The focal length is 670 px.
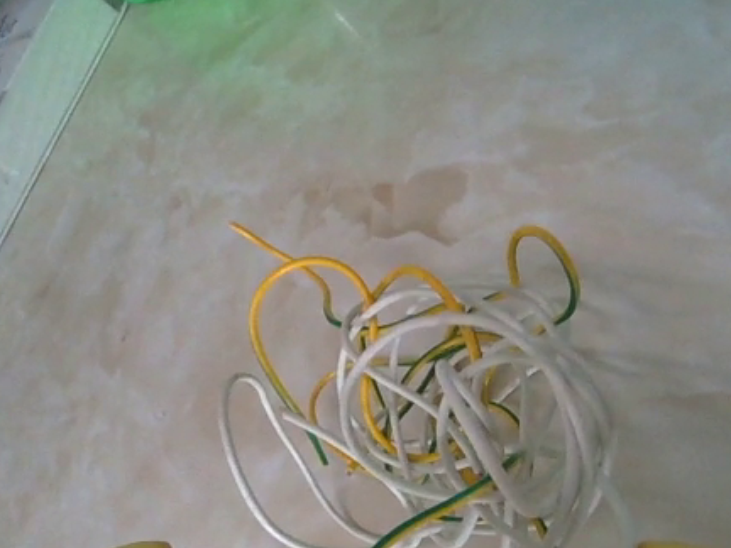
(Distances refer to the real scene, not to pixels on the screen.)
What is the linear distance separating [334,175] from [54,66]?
0.31 meters

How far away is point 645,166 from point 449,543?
0.349 ft

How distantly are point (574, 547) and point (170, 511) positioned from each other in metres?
0.15

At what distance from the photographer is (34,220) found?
43.3 centimetres

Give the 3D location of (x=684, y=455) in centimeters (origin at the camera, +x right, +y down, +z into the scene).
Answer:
(6.6, 3.8, 13.2)

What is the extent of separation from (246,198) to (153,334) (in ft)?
0.23

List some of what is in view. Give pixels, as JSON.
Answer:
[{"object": "cables", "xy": [435, 418]}]

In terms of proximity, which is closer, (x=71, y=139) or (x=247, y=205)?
(x=247, y=205)

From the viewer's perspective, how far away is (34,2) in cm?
49.9

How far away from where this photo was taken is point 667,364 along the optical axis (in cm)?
14.2

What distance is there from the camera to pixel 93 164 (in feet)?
1.34

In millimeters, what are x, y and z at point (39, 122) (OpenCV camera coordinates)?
(-216, -100, 461)

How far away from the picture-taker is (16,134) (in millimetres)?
452

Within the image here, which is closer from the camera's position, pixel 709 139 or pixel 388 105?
pixel 709 139

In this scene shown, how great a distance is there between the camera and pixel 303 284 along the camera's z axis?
23.5 cm

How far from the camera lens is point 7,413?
0.34 m

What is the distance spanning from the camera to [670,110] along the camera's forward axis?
171mm

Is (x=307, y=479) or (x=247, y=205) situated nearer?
(x=307, y=479)
